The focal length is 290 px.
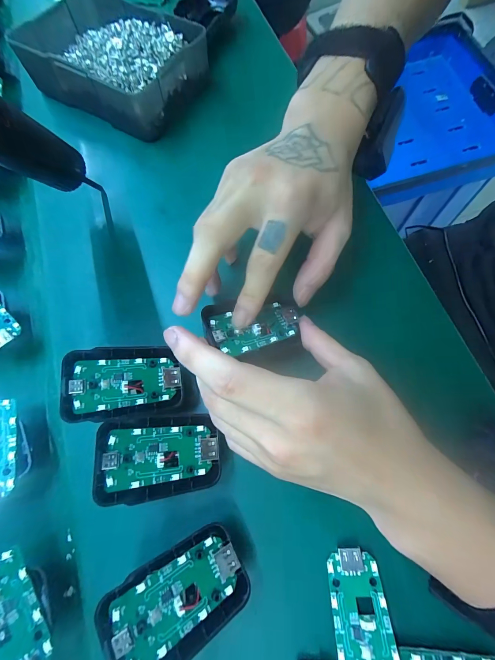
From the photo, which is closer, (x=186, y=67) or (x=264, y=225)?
(x=264, y=225)

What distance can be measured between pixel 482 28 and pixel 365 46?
1.442 m

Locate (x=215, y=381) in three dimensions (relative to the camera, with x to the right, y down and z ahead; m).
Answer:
(-0.015, 0.024, 0.137)

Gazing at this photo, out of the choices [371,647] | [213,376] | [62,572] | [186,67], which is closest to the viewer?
[213,376]

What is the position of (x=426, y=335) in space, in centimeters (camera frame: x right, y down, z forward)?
(13.9, 0.4, 22.6)

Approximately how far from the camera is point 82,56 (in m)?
0.288

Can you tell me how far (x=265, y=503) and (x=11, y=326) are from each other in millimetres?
222

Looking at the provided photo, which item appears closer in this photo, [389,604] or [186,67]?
[389,604]

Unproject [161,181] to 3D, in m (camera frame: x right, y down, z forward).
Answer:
(-0.082, -0.140, 0.275)

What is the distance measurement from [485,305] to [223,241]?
0.265m

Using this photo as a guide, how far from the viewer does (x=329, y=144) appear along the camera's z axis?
18.9cm

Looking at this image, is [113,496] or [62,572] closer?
[113,496]

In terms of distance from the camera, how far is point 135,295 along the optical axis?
24.1 centimetres

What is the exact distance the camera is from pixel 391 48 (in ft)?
0.609

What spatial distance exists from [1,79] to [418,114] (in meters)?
0.918

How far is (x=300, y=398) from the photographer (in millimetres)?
137

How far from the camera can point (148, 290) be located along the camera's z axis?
0.245 metres

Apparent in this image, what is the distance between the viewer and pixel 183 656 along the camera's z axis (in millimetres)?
142

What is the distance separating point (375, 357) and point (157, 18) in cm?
38.4

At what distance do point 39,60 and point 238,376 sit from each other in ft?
1.175

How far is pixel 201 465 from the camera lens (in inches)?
7.15

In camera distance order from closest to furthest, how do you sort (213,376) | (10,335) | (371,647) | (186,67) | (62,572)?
(213,376)
(371,647)
(62,572)
(10,335)
(186,67)

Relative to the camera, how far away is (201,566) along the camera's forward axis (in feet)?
0.533
